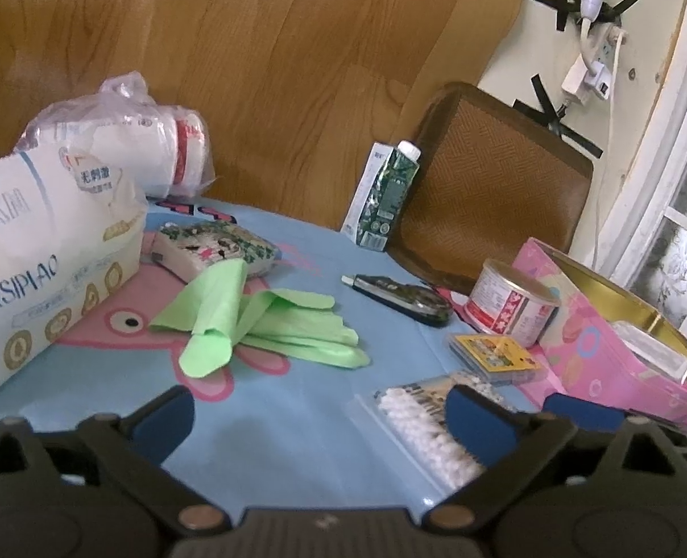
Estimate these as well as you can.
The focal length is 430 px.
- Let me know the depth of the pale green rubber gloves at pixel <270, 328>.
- About 23.5cm.
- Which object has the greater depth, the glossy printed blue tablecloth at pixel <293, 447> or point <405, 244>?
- Point <405, 244>.
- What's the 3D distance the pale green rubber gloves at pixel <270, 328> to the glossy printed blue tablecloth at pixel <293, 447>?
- About 8.2cm.
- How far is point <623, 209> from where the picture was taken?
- About 66.0cm.
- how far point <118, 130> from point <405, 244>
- About 36.4cm.
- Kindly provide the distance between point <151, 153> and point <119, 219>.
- About 15.8cm.
